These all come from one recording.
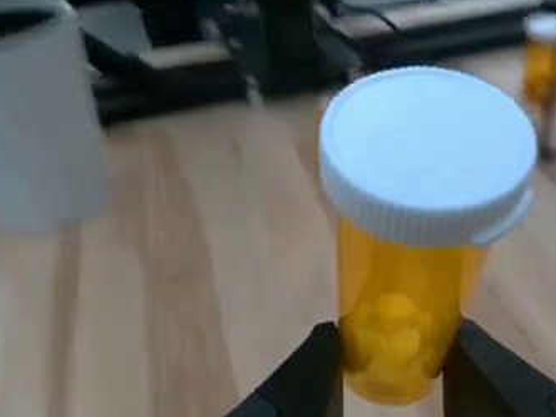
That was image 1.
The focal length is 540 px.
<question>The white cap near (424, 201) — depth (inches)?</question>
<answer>The white cap near (424, 201) sits about 2.3 in away.</answer>
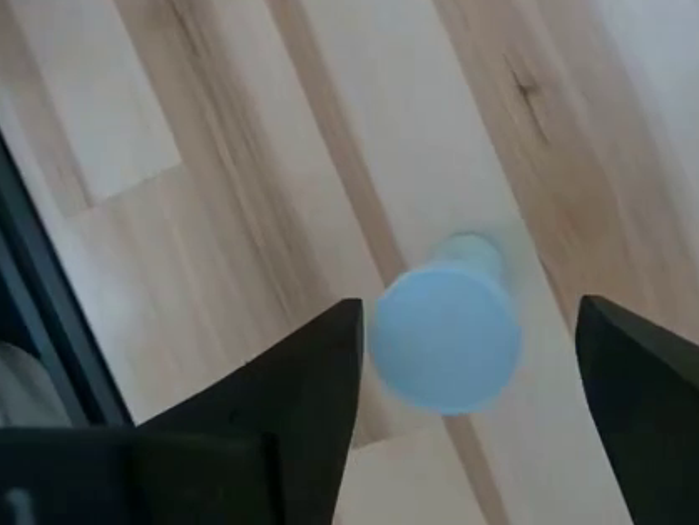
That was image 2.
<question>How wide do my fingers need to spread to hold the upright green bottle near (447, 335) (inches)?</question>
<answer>Roughly 1.1 in.</answer>
